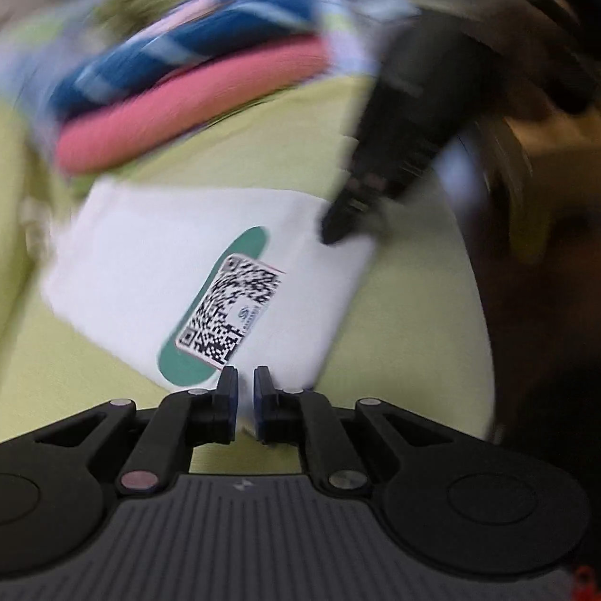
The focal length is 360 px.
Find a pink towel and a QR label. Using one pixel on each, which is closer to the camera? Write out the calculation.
Pink towel: pixel (103, 139), depth ≈ 50.4 cm
QR label: pixel (243, 287), depth ≈ 21.7 cm
Compare the depths: 21.7 < 50.4
Closer: QR label
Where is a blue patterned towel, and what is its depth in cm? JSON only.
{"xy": [254, 15], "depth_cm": 33.4}
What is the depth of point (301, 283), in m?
0.206
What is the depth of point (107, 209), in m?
0.340
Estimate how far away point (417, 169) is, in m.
0.140
